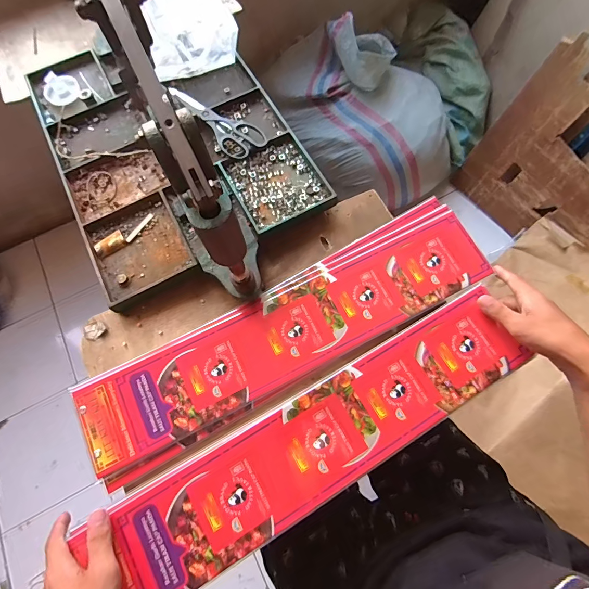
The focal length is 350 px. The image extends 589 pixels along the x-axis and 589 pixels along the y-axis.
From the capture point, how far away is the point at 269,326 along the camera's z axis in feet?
1.529

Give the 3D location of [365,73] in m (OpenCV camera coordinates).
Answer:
(0.216, -0.677, 1.058)

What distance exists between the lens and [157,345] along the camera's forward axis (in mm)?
471

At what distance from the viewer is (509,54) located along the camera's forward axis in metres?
1.252

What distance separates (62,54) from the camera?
74.5 cm

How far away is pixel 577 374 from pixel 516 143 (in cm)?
108.6

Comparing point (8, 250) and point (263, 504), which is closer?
point (263, 504)

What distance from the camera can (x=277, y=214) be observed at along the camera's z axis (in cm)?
51.5

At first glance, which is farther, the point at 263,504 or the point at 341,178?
the point at 341,178

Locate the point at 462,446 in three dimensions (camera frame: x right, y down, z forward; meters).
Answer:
(0.248, 0.223, 0.509)

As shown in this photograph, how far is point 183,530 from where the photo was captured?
0.374 metres

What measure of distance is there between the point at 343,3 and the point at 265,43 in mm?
344

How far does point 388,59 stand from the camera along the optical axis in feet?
3.835

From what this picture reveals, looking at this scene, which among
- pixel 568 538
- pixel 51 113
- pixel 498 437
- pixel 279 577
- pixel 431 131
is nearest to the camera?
pixel 568 538

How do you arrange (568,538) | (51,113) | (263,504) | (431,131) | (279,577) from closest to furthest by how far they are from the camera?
(263,504)
(568,538)
(279,577)
(51,113)
(431,131)

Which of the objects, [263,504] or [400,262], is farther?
[400,262]

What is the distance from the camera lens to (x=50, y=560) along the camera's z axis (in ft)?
1.125

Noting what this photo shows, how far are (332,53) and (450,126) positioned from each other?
0.512 m

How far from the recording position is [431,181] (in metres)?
1.258

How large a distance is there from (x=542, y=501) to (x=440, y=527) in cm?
77.0

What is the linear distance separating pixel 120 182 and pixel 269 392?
0.408m

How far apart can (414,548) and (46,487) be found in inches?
48.70

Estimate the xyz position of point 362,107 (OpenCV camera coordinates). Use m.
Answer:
(0.223, -0.609, 1.130)
